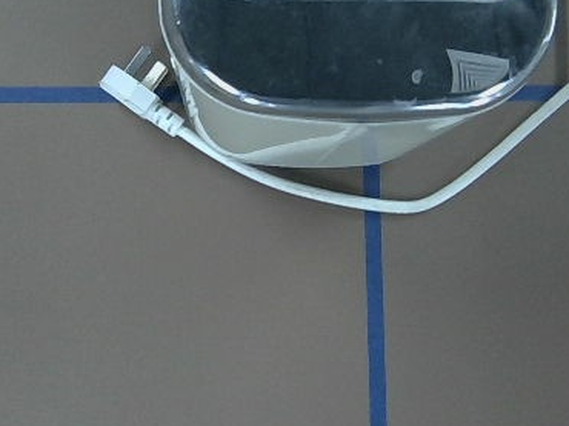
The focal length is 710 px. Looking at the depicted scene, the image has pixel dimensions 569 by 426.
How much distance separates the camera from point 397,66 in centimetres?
25.9

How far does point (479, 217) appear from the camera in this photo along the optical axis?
446mm

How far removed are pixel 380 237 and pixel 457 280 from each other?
53 mm

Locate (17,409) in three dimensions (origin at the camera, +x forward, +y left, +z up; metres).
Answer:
(0.419, 0.156, -0.115)

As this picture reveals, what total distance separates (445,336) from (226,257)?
0.14m

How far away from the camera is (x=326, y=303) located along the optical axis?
43.6cm

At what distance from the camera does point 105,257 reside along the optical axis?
42.7 cm

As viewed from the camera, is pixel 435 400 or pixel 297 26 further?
pixel 435 400

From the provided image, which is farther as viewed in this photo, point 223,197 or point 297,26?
point 223,197

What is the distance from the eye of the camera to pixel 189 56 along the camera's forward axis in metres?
0.26

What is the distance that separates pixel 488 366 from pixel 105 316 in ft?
0.76

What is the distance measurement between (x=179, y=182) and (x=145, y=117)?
45mm

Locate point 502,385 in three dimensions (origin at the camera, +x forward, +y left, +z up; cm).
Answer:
(44.2, -12.9, -10.2)

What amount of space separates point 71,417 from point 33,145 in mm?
163

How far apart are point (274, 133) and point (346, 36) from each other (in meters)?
0.07

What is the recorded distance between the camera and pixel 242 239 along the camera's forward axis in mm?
434

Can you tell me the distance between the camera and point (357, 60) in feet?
0.84

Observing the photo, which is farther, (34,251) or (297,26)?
(34,251)

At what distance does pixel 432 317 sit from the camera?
1.446 ft

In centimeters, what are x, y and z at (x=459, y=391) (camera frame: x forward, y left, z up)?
(44.0, -10.3, -10.5)

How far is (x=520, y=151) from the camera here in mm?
451
